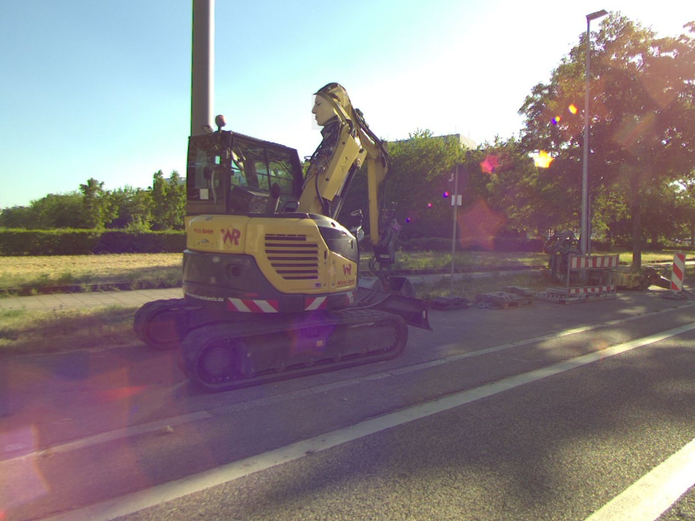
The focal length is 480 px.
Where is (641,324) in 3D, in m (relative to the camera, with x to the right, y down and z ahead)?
(5.65, 1.19, 9.18)

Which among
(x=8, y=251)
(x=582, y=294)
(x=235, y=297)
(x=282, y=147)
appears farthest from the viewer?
(x=8, y=251)

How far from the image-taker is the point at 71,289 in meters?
10.3

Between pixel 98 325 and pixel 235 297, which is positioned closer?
pixel 235 297

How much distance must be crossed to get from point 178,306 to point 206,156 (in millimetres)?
1929

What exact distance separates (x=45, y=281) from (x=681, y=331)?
40.8 feet

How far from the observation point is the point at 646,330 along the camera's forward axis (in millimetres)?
8710

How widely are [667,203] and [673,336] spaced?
49.6 meters

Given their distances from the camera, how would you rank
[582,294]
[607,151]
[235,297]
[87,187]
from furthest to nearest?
1. [87,187]
2. [607,151]
3. [582,294]
4. [235,297]

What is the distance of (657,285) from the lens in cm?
1575

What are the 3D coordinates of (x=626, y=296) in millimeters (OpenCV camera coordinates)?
(7589, 925, 12930)

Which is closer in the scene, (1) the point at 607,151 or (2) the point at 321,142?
(2) the point at 321,142

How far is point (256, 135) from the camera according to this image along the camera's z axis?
19.0 ft

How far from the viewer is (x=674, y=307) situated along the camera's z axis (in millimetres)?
11453

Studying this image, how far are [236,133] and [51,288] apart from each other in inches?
271

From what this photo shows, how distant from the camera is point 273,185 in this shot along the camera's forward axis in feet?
19.1

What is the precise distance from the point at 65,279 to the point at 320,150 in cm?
713

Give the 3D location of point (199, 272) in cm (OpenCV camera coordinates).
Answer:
(-165, 13, 545)

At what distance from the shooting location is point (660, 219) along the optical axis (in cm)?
4734

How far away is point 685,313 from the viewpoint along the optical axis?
10686 millimetres

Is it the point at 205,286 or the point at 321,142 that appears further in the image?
the point at 321,142

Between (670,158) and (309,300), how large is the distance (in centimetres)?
1851

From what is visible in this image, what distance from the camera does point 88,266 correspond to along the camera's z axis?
13.4m
